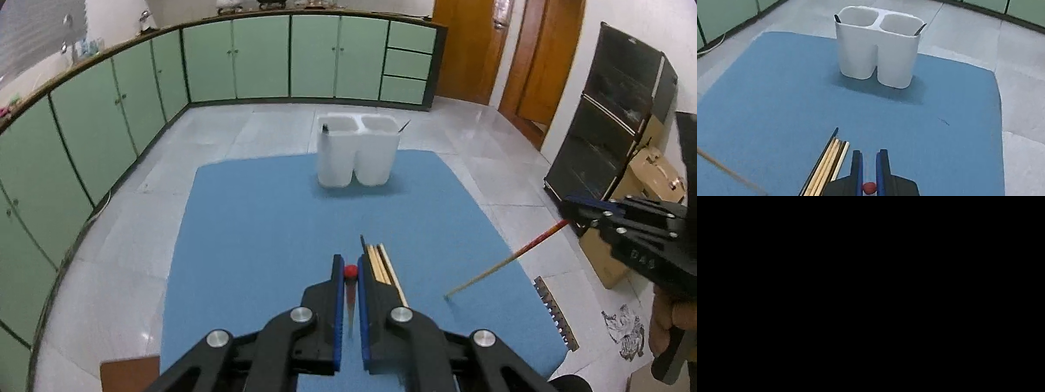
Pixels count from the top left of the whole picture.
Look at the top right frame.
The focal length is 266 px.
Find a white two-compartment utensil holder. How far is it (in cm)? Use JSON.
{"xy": [877, 51], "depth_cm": 47.0}
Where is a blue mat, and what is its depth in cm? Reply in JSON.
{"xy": [912, 124], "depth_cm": 43.9}
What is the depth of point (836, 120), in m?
0.441
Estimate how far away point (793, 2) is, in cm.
204.4
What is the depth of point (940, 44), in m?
1.583
